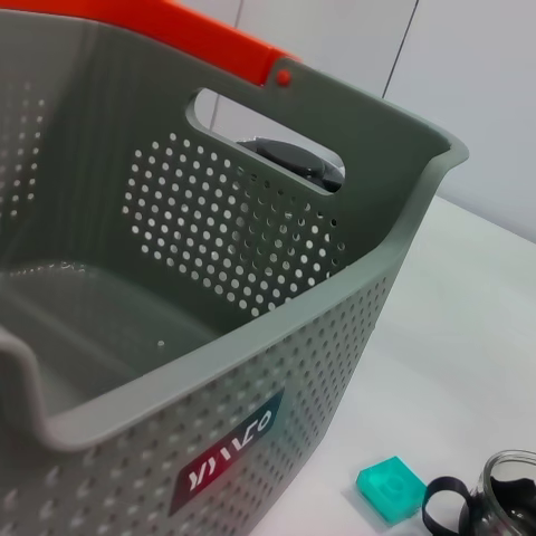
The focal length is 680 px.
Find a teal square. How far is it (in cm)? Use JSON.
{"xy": [388, 485], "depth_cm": 38.2}
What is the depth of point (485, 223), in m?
0.885
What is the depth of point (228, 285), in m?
0.444
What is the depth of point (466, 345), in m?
0.578
